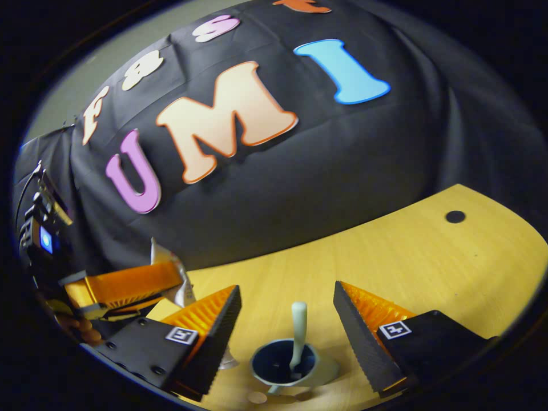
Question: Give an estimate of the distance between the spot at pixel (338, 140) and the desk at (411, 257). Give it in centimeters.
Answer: approximately 34.2 cm

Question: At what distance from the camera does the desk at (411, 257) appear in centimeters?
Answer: approximately 25.3 cm

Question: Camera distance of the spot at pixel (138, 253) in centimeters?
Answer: approximately 61.1 cm

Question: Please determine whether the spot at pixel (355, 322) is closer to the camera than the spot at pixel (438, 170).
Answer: yes

